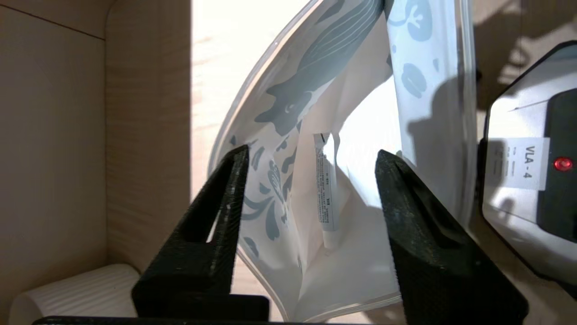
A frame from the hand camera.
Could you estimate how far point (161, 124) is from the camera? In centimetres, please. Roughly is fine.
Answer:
31
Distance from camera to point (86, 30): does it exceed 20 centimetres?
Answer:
Yes.
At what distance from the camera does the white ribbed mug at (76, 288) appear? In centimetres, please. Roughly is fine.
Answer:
28
